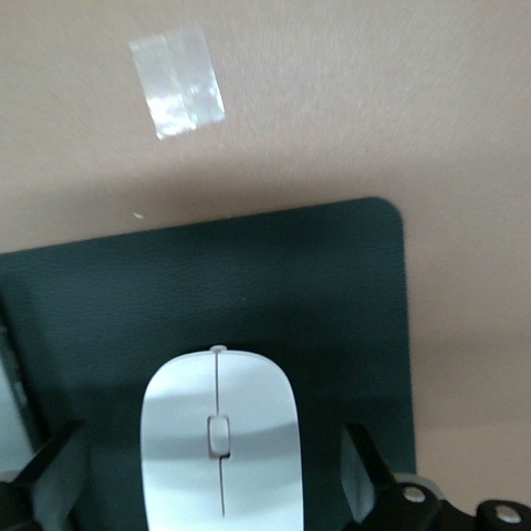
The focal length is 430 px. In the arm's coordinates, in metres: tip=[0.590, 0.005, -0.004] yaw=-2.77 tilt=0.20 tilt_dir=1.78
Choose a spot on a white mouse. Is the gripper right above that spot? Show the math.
White mouse: pixel (221, 453)
Going straight down, the gripper lands at: (216, 432)
Gap right in the picture ≈ 0.003 m
Gap up in the picture ≈ 0.002 m
Picture right, in the arm's axes = (cos(yaw), sin(yaw)) = (cos(-2.77), sin(-2.77)) = (-0.932, -0.363)
Picture up, in the arm's axes = (-sin(yaw), cos(yaw)) = (0.363, -0.932)
Move = gap right * picture right + gap up * picture up = 0.003 * (-0.932, -0.363) + 0.002 * (0.363, -0.932) = (-0.002, -0.003) m
Goal = tip + move = (0.590, 0.005) + (-0.002, -0.003) = (0.588, 0.002) m
Distance to move = sqrt((-0.002)^2 + (-0.003)^2) = 0.004 m
Lined up (within 0.02 m)? 0.004 < 0.02, so yes
